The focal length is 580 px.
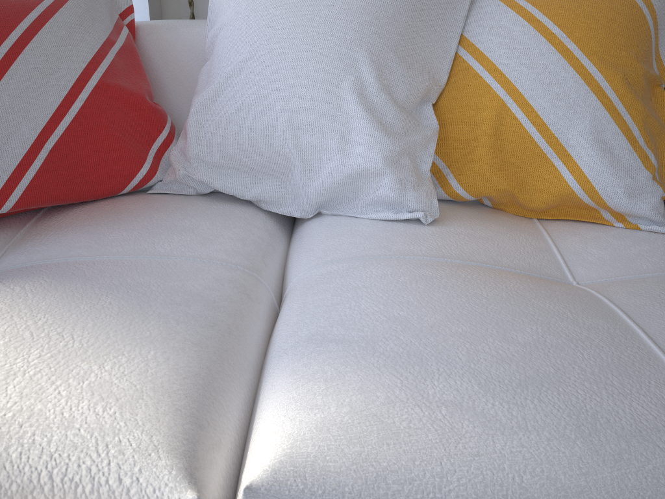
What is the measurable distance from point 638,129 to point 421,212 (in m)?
0.36

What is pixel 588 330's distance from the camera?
2.03ft

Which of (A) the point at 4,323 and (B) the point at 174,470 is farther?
(A) the point at 4,323

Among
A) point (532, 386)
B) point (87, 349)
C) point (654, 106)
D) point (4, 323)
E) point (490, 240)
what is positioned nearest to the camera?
point (532, 386)

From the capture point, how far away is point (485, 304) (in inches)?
25.7

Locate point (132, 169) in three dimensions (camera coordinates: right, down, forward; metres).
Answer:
(-0.35, -0.14, 1.01)

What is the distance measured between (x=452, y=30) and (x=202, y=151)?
0.48 meters

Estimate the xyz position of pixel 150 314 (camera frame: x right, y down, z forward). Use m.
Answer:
(-0.20, 0.07, 0.63)

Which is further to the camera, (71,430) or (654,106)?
(654,106)

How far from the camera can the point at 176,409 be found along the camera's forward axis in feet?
1.65

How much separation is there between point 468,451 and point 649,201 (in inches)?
24.4

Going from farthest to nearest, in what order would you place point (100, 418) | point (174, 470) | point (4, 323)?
1. point (4, 323)
2. point (100, 418)
3. point (174, 470)

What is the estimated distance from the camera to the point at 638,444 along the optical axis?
1.56 ft

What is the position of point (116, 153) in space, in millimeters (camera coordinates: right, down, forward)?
(-371, -165, 989)

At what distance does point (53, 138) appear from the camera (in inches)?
36.1

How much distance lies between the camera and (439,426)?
478 mm

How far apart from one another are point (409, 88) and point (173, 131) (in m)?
0.45

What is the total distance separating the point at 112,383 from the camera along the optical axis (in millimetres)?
515

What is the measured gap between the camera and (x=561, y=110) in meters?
0.91

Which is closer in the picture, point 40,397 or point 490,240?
point 40,397

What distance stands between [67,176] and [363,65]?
51 cm

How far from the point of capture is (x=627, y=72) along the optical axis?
905 millimetres

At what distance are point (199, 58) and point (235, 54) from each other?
8.8 inches
